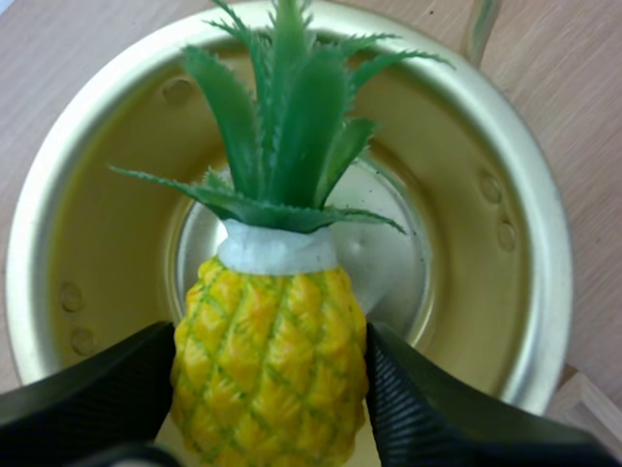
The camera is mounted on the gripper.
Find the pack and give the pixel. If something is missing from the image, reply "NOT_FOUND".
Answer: NOT_FOUND
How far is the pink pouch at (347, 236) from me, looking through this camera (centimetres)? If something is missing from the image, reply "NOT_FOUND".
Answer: NOT_FOUND
Is the pineapple at (271, 360) or the point at (570, 224) the nearer one? If something is missing from the image, reply "NOT_FOUND".
Answer: the pineapple at (271, 360)
